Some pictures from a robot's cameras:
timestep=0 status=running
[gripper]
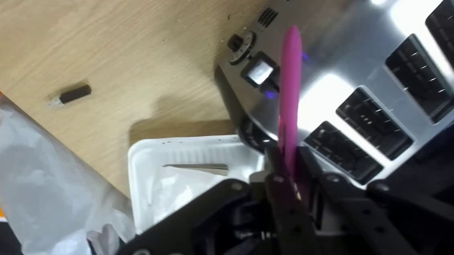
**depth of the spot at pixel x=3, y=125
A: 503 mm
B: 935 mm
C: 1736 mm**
A

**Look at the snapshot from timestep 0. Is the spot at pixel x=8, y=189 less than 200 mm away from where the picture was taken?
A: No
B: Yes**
A

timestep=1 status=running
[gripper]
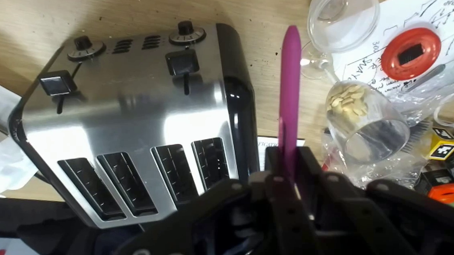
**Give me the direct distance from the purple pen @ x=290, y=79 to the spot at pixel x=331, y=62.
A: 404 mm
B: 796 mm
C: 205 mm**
A

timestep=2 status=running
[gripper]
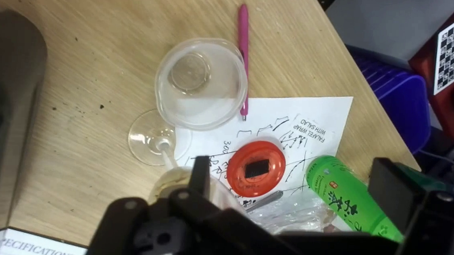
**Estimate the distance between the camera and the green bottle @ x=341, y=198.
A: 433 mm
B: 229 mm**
A

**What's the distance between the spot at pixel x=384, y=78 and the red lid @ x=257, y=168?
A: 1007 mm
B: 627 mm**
B

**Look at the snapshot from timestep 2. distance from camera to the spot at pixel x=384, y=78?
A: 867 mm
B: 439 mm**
A

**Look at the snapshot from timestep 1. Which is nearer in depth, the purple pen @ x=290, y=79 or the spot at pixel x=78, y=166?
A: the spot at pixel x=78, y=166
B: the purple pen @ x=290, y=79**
B

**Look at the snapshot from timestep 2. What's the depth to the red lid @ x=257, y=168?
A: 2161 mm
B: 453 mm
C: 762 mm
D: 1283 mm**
B

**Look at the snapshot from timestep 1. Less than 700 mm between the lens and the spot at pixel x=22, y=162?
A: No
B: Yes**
B

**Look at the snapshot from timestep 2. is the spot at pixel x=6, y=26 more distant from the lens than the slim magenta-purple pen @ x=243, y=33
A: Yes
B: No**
B

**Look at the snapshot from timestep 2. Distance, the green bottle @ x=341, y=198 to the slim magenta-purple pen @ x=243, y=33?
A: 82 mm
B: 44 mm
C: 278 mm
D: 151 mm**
C

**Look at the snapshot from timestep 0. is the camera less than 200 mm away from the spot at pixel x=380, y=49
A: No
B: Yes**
A

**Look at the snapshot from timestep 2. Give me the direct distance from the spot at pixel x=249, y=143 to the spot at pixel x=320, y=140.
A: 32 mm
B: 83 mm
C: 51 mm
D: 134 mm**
D

